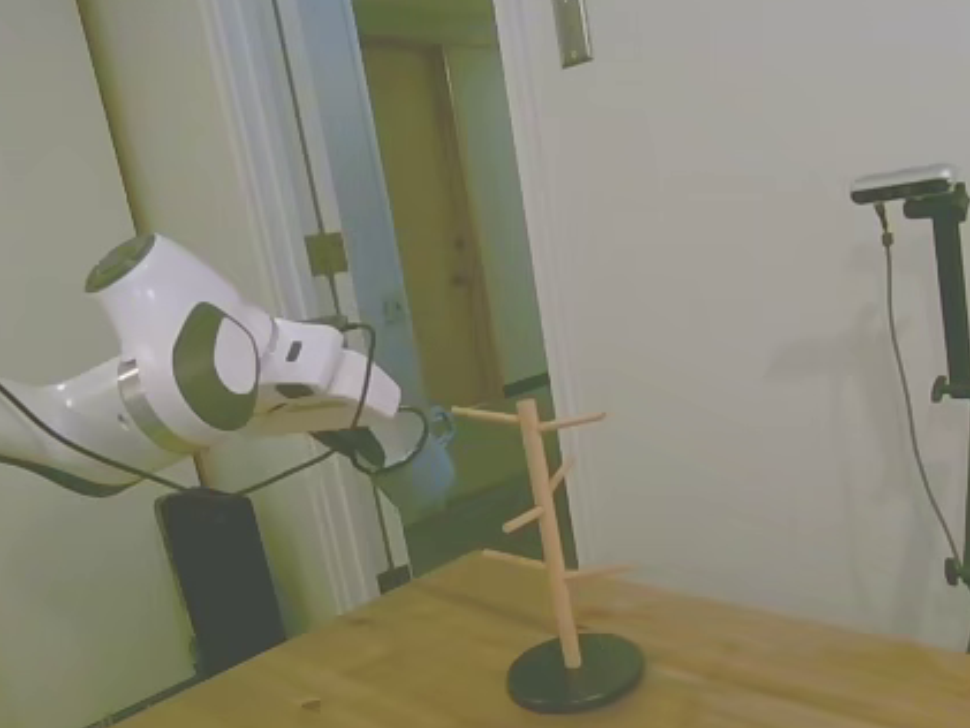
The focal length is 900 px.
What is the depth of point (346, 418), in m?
0.870
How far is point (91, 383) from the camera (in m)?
0.699
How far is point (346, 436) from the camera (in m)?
0.923
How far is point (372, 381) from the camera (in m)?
0.840
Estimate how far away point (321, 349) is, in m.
0.807
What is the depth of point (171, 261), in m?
0.717
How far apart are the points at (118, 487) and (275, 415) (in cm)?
17.8
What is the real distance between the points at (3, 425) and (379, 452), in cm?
38.0
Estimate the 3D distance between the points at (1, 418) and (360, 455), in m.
0.359
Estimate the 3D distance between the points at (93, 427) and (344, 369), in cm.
20.9
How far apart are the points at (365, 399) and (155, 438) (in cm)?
18.7
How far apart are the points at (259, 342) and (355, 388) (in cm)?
9.1
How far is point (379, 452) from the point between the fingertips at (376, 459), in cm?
1.6
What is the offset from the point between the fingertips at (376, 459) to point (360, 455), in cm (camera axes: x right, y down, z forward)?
-0.9, -0.5, -3.0
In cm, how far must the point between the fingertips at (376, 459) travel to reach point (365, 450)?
4.1
